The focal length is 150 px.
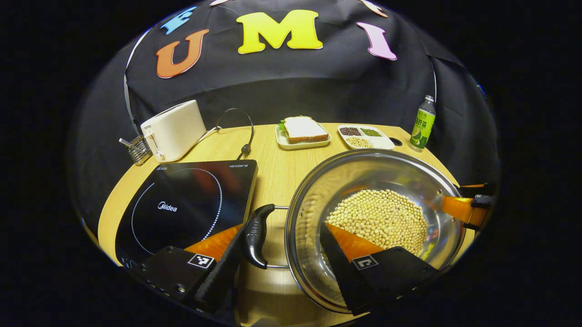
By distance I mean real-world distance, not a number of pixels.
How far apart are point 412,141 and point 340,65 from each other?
0.42 meters

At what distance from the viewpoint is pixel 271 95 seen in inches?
19.72

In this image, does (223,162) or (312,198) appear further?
(223,162)

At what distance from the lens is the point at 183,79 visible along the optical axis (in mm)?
392

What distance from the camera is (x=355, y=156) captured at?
18.7cm

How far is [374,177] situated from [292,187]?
13.8cm

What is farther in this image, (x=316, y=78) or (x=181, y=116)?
(x=316, y=78)

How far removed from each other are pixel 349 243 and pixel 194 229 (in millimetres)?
163

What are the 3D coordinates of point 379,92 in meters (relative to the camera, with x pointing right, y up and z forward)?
(0.397, 0.370, 0.478)

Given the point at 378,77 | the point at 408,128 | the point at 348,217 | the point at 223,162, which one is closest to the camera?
the point at 348,217

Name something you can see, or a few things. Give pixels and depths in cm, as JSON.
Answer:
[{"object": "induction cooktop", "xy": [182, 204], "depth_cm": 15.6}, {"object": "pot", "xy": [377, 218], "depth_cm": 16.0}]

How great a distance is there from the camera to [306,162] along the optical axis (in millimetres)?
299

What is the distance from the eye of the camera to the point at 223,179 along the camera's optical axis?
7.96 inches

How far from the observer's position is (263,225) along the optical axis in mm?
123

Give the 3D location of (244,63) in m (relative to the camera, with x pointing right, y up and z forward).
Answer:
(-0.177, 0.457, 0.411)

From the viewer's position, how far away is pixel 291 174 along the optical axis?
0.890ft

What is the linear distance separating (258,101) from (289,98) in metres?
0.12

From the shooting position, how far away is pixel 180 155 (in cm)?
32.9
